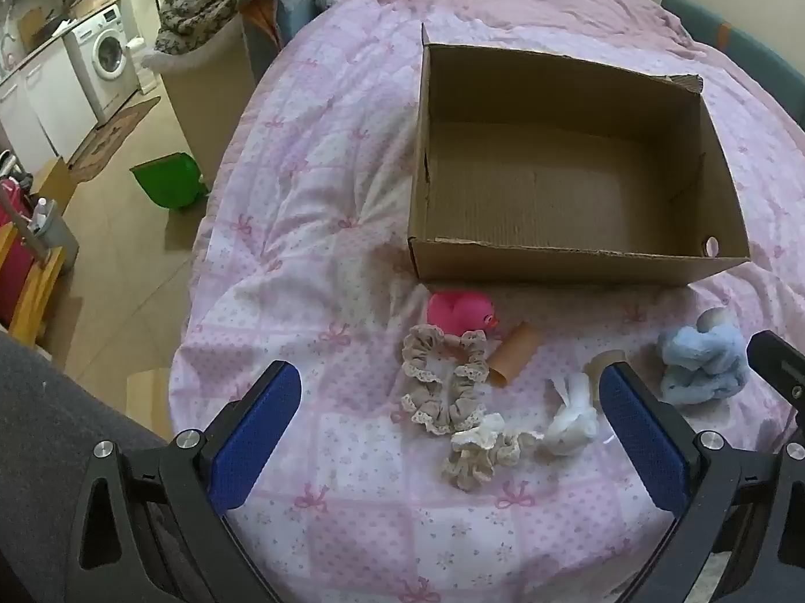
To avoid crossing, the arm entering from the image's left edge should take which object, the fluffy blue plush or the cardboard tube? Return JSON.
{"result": "the cardboard tube"}
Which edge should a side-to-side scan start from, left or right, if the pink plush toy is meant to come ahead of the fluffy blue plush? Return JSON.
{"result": "left"}
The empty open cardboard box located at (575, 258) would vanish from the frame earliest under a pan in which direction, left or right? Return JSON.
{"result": "left"}
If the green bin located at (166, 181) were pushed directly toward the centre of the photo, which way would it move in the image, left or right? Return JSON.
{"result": "right"}
